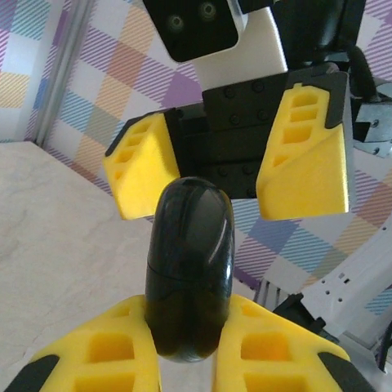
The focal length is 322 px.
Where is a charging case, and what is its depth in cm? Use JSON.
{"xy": [189, 261], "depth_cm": 6.8}
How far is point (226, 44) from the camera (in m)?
0.160
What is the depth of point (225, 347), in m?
0.063
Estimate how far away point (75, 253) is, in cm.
56.5
